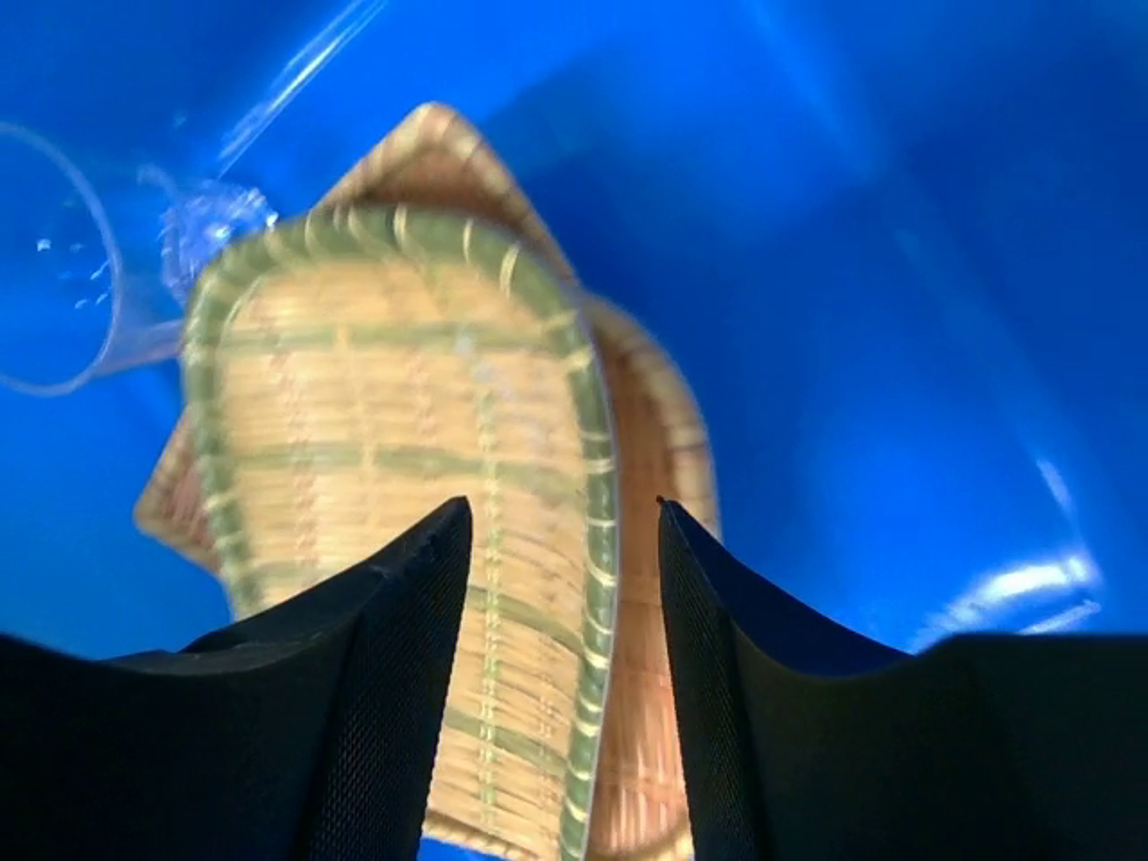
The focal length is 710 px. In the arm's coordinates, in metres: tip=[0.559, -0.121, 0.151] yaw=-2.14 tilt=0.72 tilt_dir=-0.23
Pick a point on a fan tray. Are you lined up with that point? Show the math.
Fan tray: at (668, 449)
Going straight down, the gripper lands at: (596, 483)
Gap right in the picture ≈ 0.012 m
Gap up in the picture ≈ 0.002 m
Picture right, in the arm's axes = (cos(yaw), sin(yaw)) = (cos(-2.14), sin(-2.14)) = (-0.539, -0.842)
Picture up, in the arm's axes = (-sin(yaw), cos(yaw)) = (0.842, -0.539)
Move = gap right × picture right + gap up × picture up = 0.012 × (-0.539, -0.842) + 0.002 × (0.842, -0.539) = (-0.005, -0.011) m
Goal = tip + move = (0.559, -0.121) + (-0.005, -0.011) = (0.554, -0.132) m
Length of the move = √((-0.005)² + (-0.011)²) = 0.012 m
Lined up (within 0.02 m)? 0.012 < 0.02, so yes
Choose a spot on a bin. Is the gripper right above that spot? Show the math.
Bin: at (897, 269)
Going straight down, the gripper lands at: (596, 483)
Gap right in the picture ≈ 0.075 m
Gap up in the picture ≈ 0.053 m
Picture right, in the arm's axes = (cos(yaw), sin(yaw)) = (cos(-2.14), sin(-2.14)) = (-0.539, -0.842)
Picture up, in the arm's axes = (-sin(yaw), cos(yaw)) = (0.842, -0.539)
Move = gap right × picture right + gap up × picture up = 0.075 × (-0.539, -0.842) + 0.053 × (0.842, -0.539) = (0.004, -0.092) m
Goal = tip + move = (0.559, -0.121) + (0.004, -0.092) = (0.563, -0.213) m
Length of the move = √(0.004² + (-0.092)²) = 0.092 m
Lined up (within 0.02 m)? 0.092 ≥ 0.02, so no
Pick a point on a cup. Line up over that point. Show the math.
Cup: at (72, 250)
Going straight down, the gripper lands at: (596, 483)
Gap right in the picture ≈ -0.246 m
Gap up in the picture ≈ 0.062 m
Picture right, in the arm's axes = (cos(yaw), sin(yaw)) = (cos(-2.14), sin(-2.14)) = (-0.539, -0.842)
Picture up, in the arm's axes = (-sin(yaw), cos(yaw)) = (0.842, -0.539)
Move = gap right × picture right + gap up × picture up = -0.246 × (-0.539, -0.842) + 0.062 × (0.842, -0.539) = (0.185, 0.174) m
Goal = tip + move = (0.559, -0.121) + (0.185, 0.174) = (0.744, 0.053) m
Length of the move = √(0.185² + 0.174²) = 0.254 m
Lined up before moving (within 0.02 m)? 0.254 ≥ 0.02, so no
